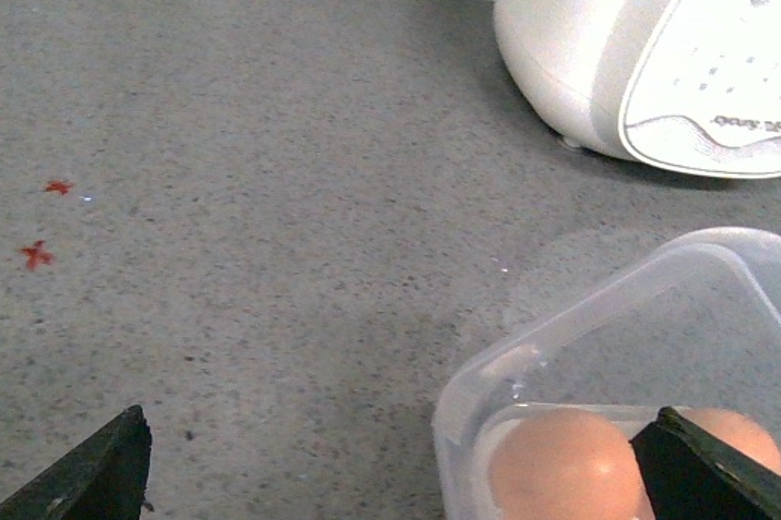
[INFO] the box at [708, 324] side-to-side offset from the jaws (mm; positive means right): 176
[INFO] Euclidean distance to the egg at [565, 474] from fingertips (mm): 81
[INFO] tool tip to the box along axis (mm): 174
